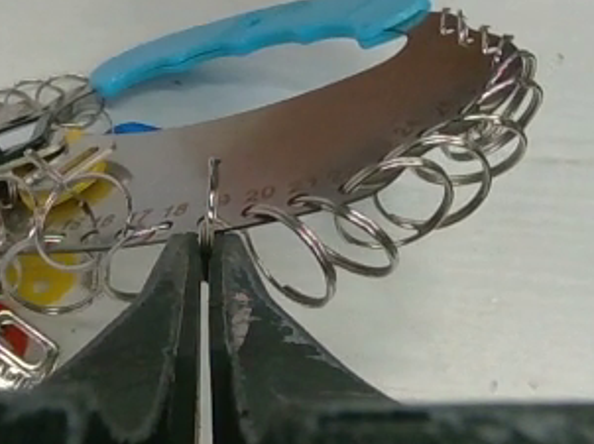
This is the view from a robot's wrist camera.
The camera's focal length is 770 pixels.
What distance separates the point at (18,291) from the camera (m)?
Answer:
Somewhere near 0.192 meters.
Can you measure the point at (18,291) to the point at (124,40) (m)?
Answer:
They're about 0.112 meters apart.
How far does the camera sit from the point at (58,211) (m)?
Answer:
I'd say 0.178 meters.
